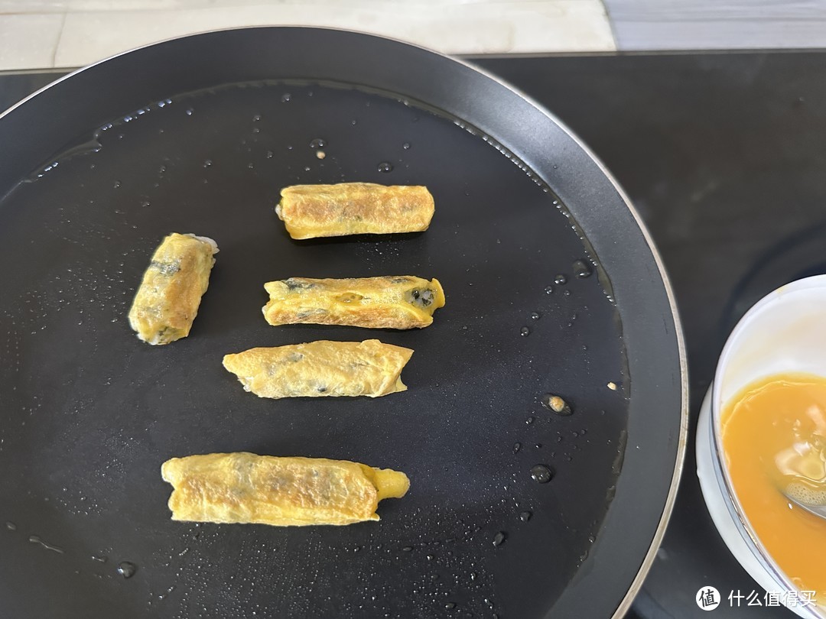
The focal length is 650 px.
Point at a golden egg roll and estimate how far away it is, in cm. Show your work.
Location: (278, 489)
Edge pixels: (164, 480), (406, 489)
Apparent span = √((406 - 164)² + (489 - 480)²) = 242 px
True span ≈ 10.3 cm
Depth = focal length × true span / apparent span = 650 × 10.3 / 242 = 27.7 cm
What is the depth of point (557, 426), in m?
0.305
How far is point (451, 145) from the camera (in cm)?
36.2
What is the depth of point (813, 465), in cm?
28.7
